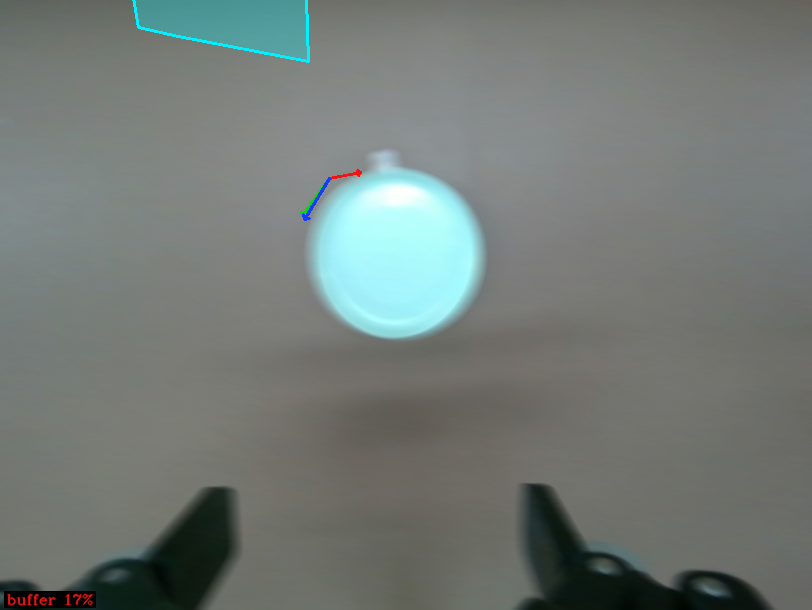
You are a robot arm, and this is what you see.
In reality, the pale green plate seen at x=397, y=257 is 187 mm wide.
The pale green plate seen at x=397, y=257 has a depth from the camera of 551 mm.
